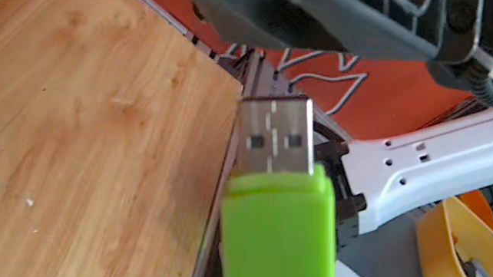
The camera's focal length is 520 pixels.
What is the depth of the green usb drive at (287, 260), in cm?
8.8
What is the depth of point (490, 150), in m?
0.452
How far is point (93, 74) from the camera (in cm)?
49.8
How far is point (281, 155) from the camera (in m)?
0.090
